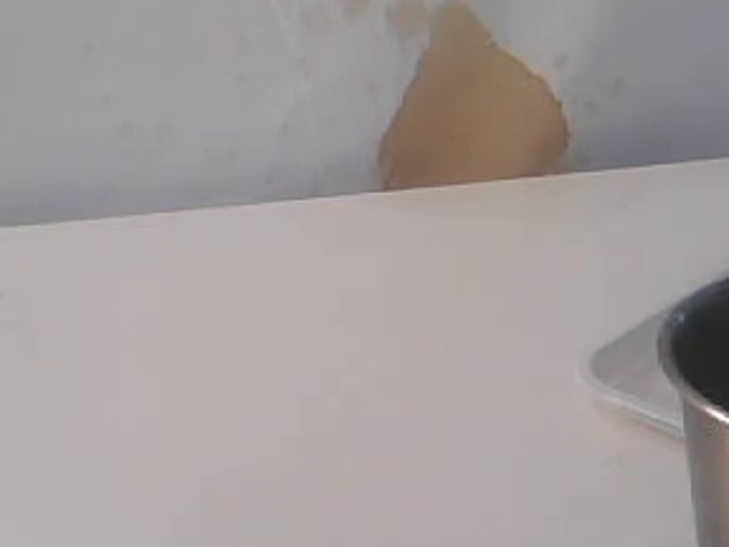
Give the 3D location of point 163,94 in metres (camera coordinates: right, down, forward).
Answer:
(-0.125, -0.110, 0.772)

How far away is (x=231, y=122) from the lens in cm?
77.9

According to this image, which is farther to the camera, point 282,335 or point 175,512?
point 282,335

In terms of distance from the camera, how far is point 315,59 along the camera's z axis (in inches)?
29.84

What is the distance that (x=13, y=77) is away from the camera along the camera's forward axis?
2.523 feet

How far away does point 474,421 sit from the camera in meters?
0.511

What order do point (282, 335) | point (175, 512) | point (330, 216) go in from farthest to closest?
point (330, 216) → point (282, 335) → point (175, 512)

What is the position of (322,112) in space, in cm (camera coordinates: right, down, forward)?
(-2.6, -9.9, 77.4)

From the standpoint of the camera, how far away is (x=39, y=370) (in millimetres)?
592

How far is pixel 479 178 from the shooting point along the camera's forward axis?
2.594 feet

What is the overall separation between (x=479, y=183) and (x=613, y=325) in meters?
0.240

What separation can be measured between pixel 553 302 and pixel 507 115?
20.7 centimetres

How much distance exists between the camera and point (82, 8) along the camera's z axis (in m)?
0.748

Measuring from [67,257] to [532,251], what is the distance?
10.51 inches

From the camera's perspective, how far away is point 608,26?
743mm

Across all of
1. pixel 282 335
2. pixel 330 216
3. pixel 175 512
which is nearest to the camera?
pixel 175 512

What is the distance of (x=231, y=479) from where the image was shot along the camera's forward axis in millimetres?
491

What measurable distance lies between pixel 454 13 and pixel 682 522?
392 mm

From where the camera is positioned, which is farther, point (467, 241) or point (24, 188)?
point (24, 188)

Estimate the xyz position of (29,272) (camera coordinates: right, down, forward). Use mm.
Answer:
(-191, -1, 702)

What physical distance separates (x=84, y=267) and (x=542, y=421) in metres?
0.308

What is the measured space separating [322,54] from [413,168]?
93mm

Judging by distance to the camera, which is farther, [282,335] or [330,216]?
[330,216]
